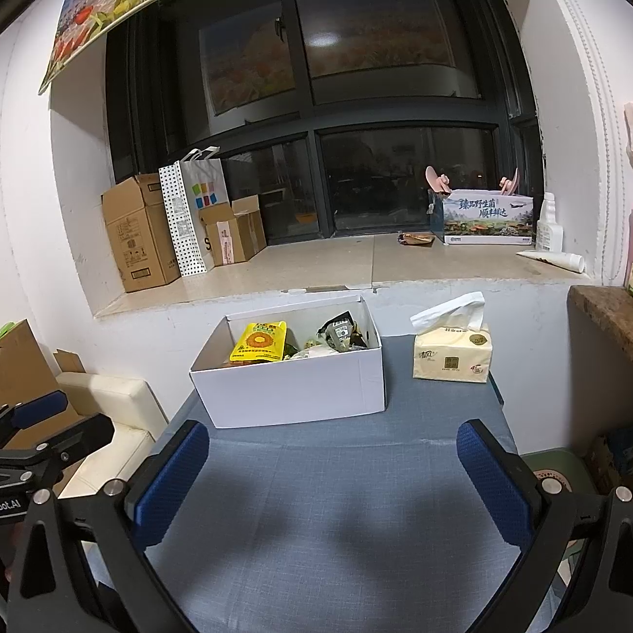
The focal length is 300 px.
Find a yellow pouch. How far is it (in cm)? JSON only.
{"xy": [260, 344], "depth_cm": 49.8}
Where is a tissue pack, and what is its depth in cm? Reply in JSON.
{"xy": [452, 353], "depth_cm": 45.9}
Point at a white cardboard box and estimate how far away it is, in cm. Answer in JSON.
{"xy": [294, 390], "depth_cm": 42.7}
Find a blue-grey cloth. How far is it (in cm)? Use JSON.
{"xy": [335, 487], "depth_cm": 34.6}
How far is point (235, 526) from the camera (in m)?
0.304
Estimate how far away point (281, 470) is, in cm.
38.0
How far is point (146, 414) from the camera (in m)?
0.858
